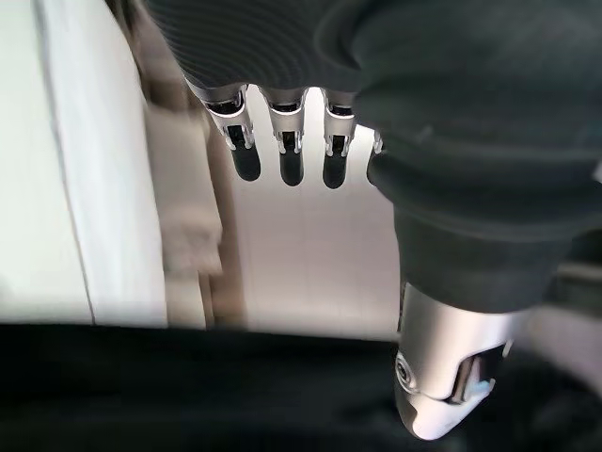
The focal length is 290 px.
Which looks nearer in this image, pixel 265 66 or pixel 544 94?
pixel 544 94

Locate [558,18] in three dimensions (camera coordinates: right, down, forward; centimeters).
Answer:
(3.1, -2.9, 3.7)

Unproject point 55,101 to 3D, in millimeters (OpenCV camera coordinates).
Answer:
(-609, -339, 688)

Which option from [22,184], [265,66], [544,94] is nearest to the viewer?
[544,94]

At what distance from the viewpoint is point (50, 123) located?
26.10 inches

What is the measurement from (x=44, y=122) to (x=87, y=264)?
0.33 meters

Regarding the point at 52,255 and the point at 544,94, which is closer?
the point at 544,94

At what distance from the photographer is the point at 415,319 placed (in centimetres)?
6.0

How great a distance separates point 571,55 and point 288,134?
0.372 ft

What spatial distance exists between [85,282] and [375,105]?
897 millimetres

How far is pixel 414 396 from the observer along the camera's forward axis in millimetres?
63

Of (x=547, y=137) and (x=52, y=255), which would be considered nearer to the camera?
(x=547, y=137)

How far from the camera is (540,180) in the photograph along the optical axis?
0.05m

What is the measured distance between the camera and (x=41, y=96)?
63.9cm

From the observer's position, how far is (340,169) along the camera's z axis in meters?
0.19

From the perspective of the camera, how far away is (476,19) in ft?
0.13

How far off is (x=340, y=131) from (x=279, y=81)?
0.11m

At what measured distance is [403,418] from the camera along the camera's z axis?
0.224 feet

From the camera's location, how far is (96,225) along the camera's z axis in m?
0.81

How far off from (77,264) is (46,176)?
209 mm

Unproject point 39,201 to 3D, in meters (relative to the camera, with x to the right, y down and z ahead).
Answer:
(-0.556, -0.087, 0.595)

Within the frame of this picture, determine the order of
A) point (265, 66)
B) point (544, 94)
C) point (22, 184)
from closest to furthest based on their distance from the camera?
point (544, 94) < point (265, 66) < point (22, 184)

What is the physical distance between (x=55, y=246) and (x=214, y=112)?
729 mm
